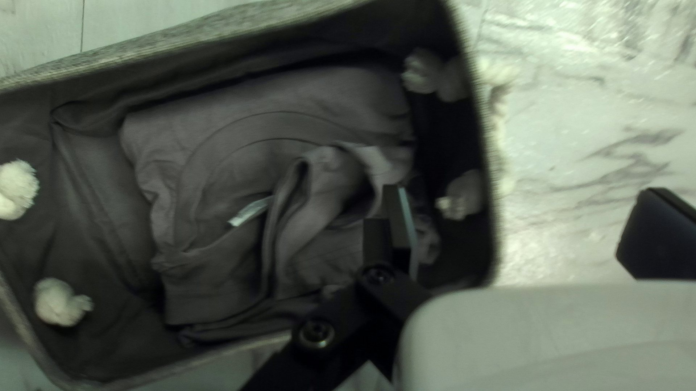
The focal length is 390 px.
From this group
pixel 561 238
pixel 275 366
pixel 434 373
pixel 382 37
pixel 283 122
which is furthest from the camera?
pixel 561 238

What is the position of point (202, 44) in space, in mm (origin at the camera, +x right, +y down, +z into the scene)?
(-79, -87, 211)

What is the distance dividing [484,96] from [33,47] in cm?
34.7

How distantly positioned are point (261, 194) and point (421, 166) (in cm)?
13.1

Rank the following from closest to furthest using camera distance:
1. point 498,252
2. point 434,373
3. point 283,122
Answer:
point 434,373
point 498,252
point 283,122

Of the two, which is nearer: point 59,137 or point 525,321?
point 525,321

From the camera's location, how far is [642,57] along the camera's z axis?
1.067ft

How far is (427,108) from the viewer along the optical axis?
299 mm

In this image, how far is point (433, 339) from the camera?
0.227 ft

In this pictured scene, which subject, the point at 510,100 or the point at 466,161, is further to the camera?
the point at 510,100

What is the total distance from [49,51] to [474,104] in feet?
1.087

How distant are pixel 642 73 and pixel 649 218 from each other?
0.269 m

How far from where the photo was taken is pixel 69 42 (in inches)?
12.24

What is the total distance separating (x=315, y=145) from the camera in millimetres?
307

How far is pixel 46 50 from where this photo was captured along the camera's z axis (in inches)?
12.28

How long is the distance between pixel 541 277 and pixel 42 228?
429 mm

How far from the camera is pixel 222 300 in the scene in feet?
1.036

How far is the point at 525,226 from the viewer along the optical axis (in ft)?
1.192

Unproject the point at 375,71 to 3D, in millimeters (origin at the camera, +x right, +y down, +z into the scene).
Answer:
(19, -101, 294)

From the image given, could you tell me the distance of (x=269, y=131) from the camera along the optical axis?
30.0cm

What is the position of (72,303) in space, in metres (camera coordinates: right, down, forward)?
(-0.186, 0.066, 0.261)

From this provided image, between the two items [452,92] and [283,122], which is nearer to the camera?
[452,92]

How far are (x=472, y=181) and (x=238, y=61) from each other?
0.633ft
